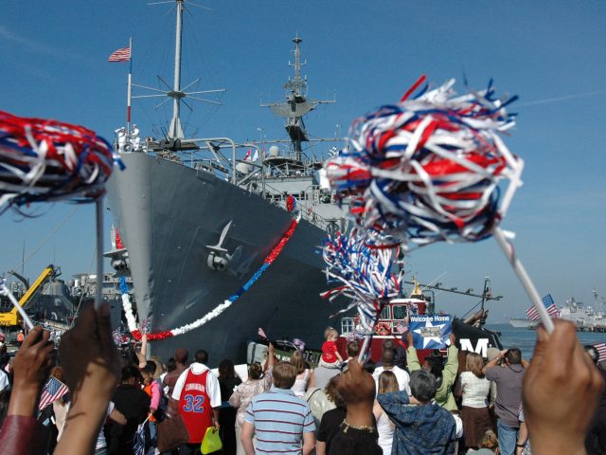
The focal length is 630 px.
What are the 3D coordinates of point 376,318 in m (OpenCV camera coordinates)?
(0.50, 0.62, 4.26)

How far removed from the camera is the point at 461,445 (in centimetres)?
740

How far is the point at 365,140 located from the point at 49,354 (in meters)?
1.38

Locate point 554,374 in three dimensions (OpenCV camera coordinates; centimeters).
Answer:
(65, 38, 163)

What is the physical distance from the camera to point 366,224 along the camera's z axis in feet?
6.46

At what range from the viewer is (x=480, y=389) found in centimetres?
702

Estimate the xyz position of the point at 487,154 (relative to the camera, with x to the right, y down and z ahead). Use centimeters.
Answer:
(52, -20, 177)

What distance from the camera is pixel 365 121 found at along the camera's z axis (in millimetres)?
1922

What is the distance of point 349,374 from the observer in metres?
3.95

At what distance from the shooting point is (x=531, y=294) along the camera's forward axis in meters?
1.70

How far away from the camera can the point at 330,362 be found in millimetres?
7363

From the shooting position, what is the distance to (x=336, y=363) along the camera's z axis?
24.5ft

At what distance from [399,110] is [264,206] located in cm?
1559

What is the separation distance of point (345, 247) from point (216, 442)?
2.54 meters

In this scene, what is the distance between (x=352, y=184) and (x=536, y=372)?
2.52ft

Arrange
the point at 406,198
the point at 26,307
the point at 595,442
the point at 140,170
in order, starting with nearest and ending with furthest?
1. the point at 406,198
2. the point at 595,442
3. the point at 140,170
4. the point at 26,307

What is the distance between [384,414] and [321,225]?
1740 cm

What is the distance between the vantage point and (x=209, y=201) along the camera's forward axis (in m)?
15.6

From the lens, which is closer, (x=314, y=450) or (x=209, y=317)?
(x=314, y=450)

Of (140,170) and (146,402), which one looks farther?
(140,170)

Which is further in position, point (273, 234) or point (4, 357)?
point (273, 234)

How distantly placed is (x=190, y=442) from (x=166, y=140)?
1319cm

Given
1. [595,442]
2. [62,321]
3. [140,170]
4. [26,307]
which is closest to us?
[595,442]
